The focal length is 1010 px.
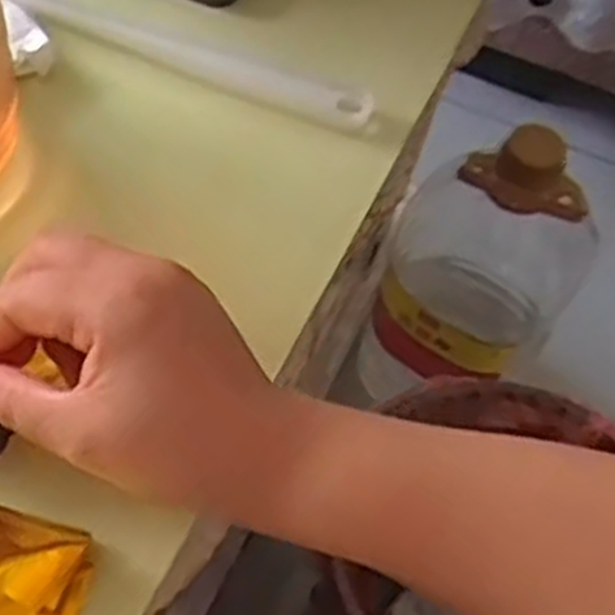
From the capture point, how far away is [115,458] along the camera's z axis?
33.3cm

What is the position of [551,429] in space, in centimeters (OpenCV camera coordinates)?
(16.5, 8.4, 70.2)

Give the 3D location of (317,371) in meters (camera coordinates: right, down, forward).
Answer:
(0.009, 0.059, 0.929)

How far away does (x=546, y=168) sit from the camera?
29.27 inches

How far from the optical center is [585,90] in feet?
3.885

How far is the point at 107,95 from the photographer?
0.504 meters

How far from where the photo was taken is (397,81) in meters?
0.592

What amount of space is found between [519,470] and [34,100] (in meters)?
0.299

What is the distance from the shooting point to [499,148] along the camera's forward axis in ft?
2.464

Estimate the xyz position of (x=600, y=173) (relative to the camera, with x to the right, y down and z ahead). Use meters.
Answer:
(0.329, -0.151, 1.189)

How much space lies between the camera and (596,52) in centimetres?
110.1

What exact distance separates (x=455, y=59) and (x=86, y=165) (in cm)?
23.2

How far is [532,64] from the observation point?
119.0 cm

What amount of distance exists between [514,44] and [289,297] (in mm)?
810

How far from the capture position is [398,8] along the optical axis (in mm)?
588
